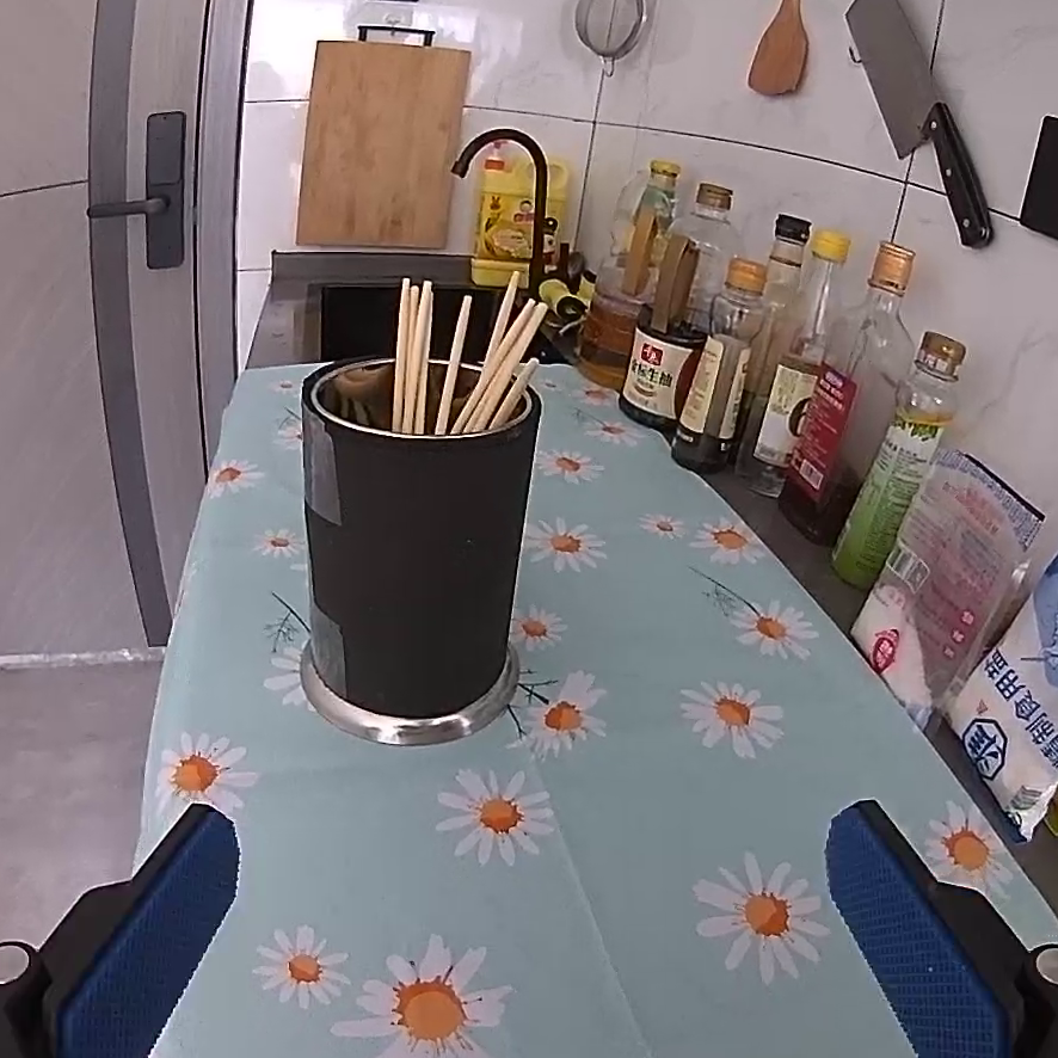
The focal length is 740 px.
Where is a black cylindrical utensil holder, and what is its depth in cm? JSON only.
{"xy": [417, 526], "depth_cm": 30.0}
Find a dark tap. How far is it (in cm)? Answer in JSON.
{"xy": [484, 137], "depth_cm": 90.9}
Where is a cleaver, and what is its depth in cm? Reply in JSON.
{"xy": [895, 62], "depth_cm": 44.5}
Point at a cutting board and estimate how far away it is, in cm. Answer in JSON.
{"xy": [385, 105], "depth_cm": 97.6}
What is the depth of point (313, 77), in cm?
91.3
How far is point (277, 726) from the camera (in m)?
0.359
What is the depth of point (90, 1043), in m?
0.061
